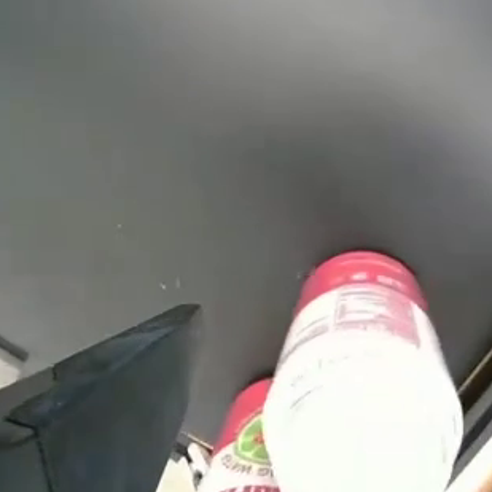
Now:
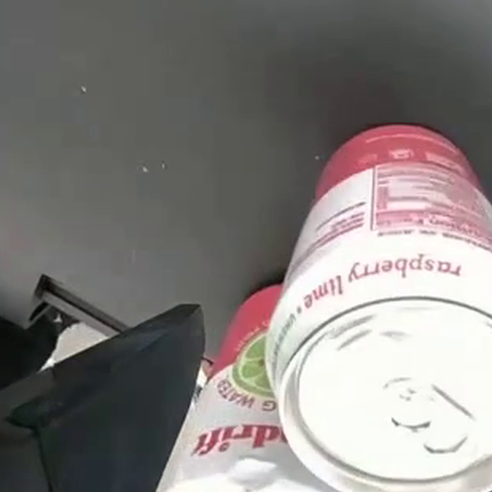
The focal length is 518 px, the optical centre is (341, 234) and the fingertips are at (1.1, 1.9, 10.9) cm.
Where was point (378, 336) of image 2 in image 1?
[340, 410]
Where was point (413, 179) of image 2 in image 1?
[365, 297]
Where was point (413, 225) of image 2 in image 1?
[365, 327]
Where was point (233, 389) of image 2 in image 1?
[234, 460]
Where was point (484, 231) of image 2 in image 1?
[413, 336]
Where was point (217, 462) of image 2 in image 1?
out of view
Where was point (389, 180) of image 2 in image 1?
[348, 298]
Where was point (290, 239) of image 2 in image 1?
[278, 342]
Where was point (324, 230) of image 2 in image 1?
[301, 335]
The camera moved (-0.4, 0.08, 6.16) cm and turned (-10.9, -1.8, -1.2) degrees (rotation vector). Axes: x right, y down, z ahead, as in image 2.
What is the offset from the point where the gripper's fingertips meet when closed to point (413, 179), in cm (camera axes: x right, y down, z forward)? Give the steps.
Same point in image 1: (365, 297)
Lens distortion: small
With the camera's turn undone = (365, 297) rotated by (10.9, 1.8, 1.2) degrees = (381, 199)
Shift in x = 381 - 413 = -32 px
Pixels from centre = 381 - 341 = 40 px
Depth = (focal length * move right - pixels from centre * move ahead) / shift = (518 * (-0.4) - 40 * 6.16) / (-32) = (-207.2 - 246.4) / (-32) = -453.6 / (-32) = 14.2 cm
Right of the camera = (x - centre x) * depth / focal length = (413 - 341) * 14.2 / 518 = 2.0 cm
Down from the camera = (y - centre y) * depth / focal length = (179 - 234) * 14.2 / 518 = -1.5 cm
Offset = (right, down, depth) - fingertips = (2.0, -1.5, 14.2) - (1.1, 1.9, 10.9) = (0.9, -3.4, 3.3) cm
Between the fingers? no
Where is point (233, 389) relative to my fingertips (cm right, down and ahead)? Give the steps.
Same point in image 1: (234, 460)
Lens distortion: small
With the camera's turn undone = (234, 460) rotated by (10.9, 1.8, 1.2) degrees = (253, 348)
Shift in y = 348 - 389 = -41 px
Pixels from centre = 348 - 234 = 114 px
Depth = (focal length * move down - pixels from centre * move ahead) / shift = (518 * 0.08 - 114 * 6.16) / (-41) = (41.44 - 702.24) / (-41) = -660.8 / (-41) = 16.1 cm
Right of the camera = (x - centre x) * depth / focal length = (233 - 341) * 16.1 / 518 = -3.4 cm
Down from the camera = (y - centre y) * depth / focal length = (389 - 234) * 16.1 / 518 = 4.8 cm
Offset = (right, down, depth) - fingertips = (-3.4, 4.8, 16.1) - (1.1, 1.9, 10.9) = (-4.5, 2.9, 5.2) cm
Between the fingers? no
